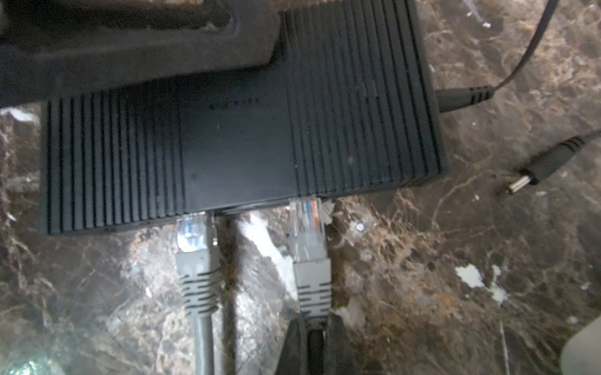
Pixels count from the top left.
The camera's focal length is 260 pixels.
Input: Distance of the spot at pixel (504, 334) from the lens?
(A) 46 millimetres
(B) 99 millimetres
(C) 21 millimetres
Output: (B) 99 millimetres
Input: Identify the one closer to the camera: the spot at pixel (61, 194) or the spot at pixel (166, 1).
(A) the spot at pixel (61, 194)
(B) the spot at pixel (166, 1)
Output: (A) the spot at pixel (61, 194)
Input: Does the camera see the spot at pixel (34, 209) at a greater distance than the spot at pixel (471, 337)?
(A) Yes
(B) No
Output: (A) Yes
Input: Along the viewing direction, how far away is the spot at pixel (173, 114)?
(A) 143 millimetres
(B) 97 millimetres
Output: (B) 97 millimetres
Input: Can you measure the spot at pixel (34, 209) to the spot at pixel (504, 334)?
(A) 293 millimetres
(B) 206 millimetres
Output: (B) 206 millimetres
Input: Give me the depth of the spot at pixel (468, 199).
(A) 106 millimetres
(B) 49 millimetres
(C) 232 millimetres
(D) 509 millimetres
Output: (A) 106 millimetres
